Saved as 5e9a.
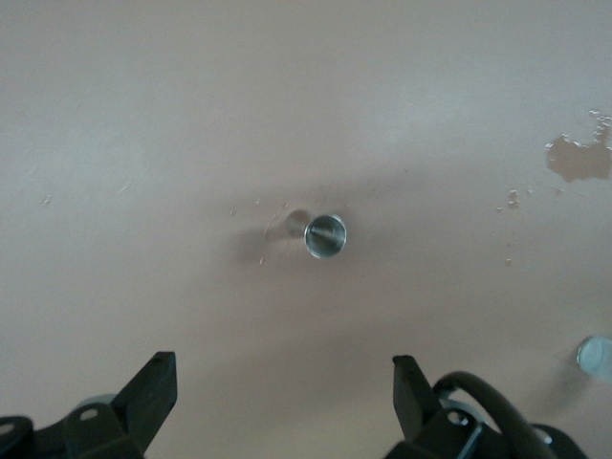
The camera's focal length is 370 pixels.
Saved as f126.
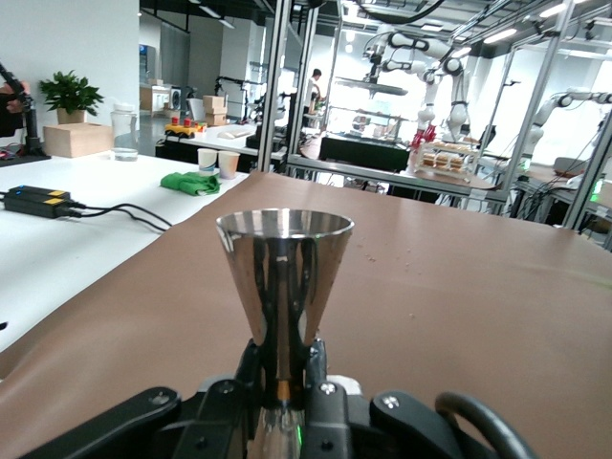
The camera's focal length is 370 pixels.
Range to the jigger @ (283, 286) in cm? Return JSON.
{"result_cm": 12.3}
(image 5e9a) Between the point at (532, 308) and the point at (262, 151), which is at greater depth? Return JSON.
{"result": "point at (532, 308)"}
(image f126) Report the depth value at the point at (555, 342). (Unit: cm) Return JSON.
{"result_cm": 57.5}
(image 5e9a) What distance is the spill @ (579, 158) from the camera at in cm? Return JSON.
{"result_cm": 62.3}
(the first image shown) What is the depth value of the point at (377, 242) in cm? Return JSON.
{"result_cm": 54.9}
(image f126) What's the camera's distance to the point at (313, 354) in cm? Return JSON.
{"result_cm": 14.6}
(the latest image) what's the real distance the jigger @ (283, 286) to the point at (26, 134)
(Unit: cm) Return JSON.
{"result_cm": 135.6}
